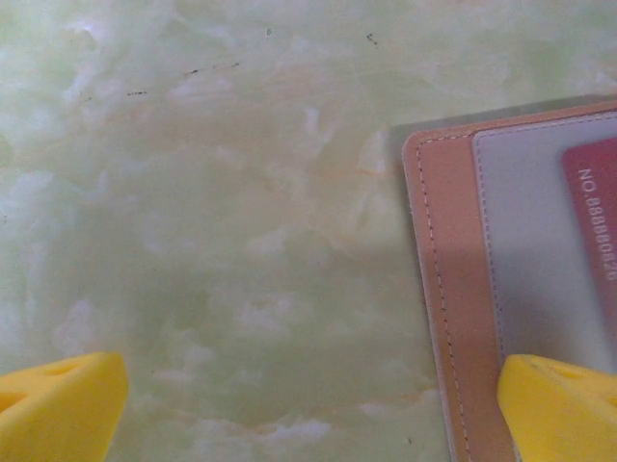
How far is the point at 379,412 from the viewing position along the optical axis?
0.316 ft

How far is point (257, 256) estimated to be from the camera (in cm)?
10.1

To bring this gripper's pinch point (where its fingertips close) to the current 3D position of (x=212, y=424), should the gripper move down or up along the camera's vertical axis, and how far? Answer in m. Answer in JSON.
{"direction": "down", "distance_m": 0.020}

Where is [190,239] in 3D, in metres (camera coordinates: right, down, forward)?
(-0.032, 0.002, 0.101)

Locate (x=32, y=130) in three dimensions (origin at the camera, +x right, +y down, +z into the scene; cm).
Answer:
(-7.7, -2.8, 10.5)

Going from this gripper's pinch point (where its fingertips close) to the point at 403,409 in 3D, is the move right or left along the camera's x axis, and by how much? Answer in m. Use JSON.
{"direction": "right", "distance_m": 0.023}

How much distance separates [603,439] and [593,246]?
0.153ft

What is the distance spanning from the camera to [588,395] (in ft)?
0.227

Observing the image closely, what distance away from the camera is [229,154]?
4.07 inches

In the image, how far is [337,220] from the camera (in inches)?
3.98

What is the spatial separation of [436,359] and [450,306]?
0.014 m

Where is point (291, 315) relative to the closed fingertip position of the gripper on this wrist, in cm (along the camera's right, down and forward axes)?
(-0.6, -0.8, 0.4)

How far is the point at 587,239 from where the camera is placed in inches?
3.62

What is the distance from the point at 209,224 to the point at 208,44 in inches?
2.02

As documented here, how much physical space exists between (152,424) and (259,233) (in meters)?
0.057

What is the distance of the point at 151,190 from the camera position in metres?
0.103

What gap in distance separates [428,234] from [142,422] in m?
0.088

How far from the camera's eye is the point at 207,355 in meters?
0.098

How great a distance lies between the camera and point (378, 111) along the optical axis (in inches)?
4.08

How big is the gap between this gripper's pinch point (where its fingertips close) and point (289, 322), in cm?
0.9

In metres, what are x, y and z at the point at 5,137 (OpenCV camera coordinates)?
(-0.085, -0.026, 0.105)

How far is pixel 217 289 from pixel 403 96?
0.073 metres
